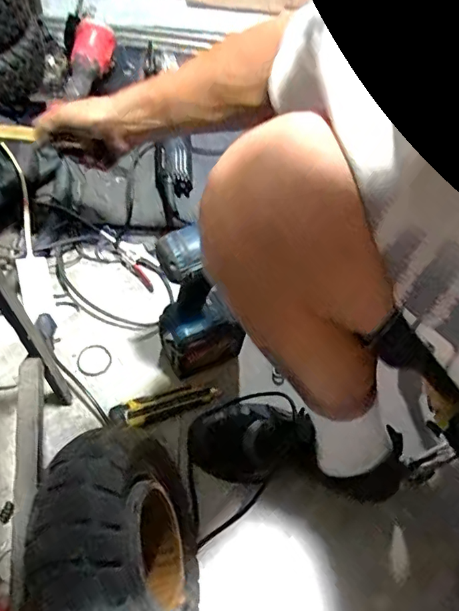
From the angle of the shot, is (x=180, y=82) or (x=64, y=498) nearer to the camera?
(x=64, y=498)

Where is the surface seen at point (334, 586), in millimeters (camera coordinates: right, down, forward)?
(131, 349, 617)

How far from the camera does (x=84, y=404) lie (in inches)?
27.81

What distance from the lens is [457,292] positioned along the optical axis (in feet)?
0.963

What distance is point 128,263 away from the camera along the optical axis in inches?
33.18

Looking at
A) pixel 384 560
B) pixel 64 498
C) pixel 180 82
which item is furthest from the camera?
pixel 384 560

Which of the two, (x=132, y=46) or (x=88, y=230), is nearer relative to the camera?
(x=88, y=230)

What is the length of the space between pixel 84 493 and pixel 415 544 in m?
0.468

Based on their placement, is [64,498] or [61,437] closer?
[64,498]

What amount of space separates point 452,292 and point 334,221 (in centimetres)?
8.1

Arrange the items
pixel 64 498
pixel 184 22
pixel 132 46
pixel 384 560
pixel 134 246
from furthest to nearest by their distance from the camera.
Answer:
pixel 184 22 → pixel 132 46 → pixel 134 246 → pixel 384 560 → pixel 64 498

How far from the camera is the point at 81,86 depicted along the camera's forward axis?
904 millimetres

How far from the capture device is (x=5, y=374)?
28.17 inches

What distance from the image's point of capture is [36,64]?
3.167 feet

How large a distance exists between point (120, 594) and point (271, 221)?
0.308 m

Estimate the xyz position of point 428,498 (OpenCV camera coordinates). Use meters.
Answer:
(0.269, 0.263, 0.679)

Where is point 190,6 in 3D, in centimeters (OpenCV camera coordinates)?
(-9.6, -73.2, 121.0)

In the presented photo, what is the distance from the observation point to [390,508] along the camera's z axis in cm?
66.9

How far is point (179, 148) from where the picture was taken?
2.834 feet

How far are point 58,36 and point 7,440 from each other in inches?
34.20

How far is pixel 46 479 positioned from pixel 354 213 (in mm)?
340

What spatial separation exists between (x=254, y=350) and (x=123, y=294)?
0.244 meters

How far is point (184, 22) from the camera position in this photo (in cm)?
119.1
